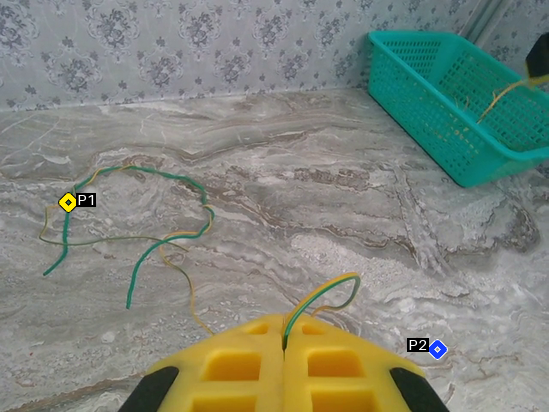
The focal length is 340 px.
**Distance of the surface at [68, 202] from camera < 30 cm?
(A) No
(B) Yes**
(A)

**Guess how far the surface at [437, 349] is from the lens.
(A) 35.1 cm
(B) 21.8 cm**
(A)

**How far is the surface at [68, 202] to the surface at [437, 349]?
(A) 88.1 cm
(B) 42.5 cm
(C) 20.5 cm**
(B)

